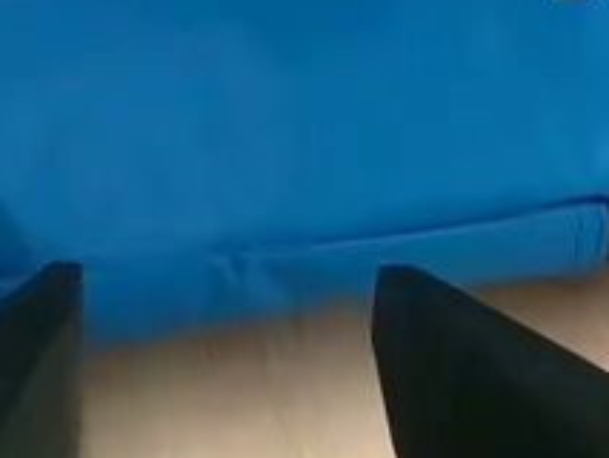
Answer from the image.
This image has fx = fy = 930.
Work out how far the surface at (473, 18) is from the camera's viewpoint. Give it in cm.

23.2 cm

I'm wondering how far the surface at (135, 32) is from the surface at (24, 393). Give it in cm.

17.8 cm

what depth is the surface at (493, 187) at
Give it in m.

0.213 m

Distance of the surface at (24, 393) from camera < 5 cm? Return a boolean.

false

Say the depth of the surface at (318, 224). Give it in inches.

8.3 in

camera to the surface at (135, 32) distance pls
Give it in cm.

23.6 cm

